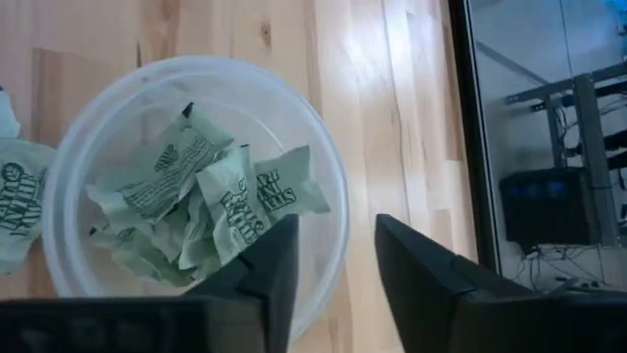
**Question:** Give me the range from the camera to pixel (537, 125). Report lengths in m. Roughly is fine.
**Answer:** 2.9

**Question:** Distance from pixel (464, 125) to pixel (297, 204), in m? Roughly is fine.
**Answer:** 0.3

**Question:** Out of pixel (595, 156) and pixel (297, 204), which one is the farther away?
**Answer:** pixel (595, 156)

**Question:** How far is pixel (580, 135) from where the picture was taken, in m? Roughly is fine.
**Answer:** 2.6

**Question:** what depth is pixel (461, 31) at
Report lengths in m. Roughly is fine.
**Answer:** 0.4

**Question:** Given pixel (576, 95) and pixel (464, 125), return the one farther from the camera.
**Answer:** pixel (576, 95)

